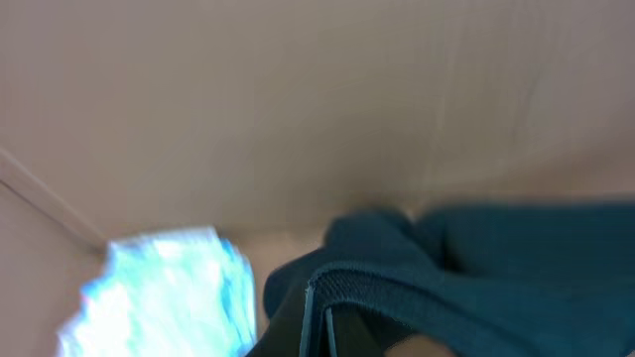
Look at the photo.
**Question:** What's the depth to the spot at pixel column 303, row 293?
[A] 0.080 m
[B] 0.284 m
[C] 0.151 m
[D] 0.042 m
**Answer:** A

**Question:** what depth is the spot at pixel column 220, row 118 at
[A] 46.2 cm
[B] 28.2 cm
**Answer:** A

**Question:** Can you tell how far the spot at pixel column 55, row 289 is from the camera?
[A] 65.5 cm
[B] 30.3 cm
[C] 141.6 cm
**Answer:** A

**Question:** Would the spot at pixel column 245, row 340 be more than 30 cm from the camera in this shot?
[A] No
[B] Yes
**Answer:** B

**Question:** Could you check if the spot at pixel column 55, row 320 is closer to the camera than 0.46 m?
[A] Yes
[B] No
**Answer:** B

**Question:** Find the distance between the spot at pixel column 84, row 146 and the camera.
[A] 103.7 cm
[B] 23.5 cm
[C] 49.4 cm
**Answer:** C

